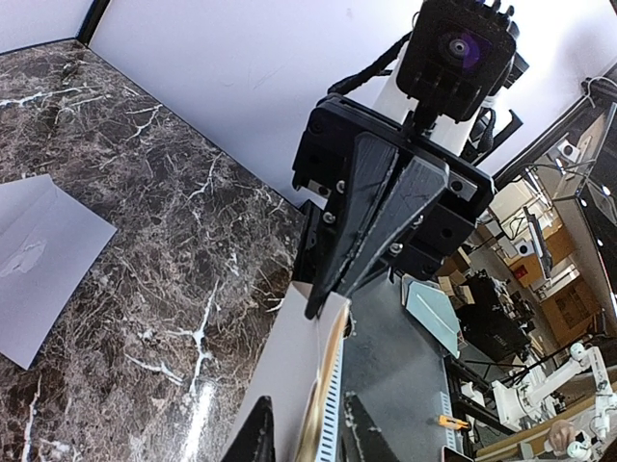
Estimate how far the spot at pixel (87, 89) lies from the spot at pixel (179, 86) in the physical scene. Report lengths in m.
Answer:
Approx. 0.23 meters.
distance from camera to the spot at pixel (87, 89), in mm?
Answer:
Approx. 496 millimeters.
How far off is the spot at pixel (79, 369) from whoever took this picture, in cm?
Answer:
Approx. 26 centimeters.
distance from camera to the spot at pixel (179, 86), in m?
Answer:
Approx. 0.68 meters.
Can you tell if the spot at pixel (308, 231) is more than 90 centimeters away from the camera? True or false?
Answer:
False.
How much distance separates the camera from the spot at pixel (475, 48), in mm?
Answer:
Approx. 96 millimeters.
